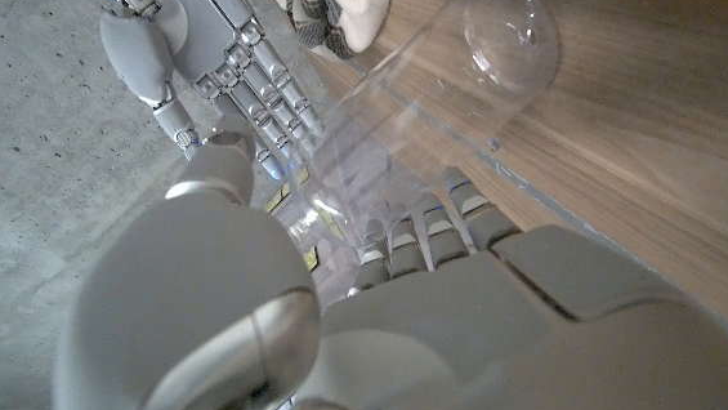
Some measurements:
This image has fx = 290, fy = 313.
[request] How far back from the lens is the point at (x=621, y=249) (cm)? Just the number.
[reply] 20
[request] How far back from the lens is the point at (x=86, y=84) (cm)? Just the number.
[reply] 57
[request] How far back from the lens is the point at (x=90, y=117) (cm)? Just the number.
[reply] 61
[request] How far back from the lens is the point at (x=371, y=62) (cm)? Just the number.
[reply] 38
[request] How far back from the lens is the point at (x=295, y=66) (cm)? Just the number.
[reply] 76
